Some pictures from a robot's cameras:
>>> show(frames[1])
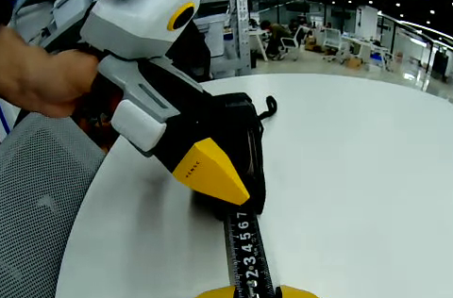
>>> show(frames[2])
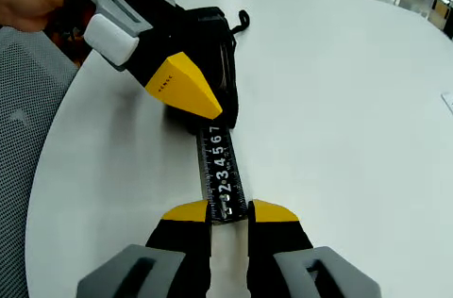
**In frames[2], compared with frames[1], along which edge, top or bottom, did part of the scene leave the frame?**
top

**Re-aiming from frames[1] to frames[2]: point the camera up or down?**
down

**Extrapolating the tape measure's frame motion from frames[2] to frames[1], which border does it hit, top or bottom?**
bottom

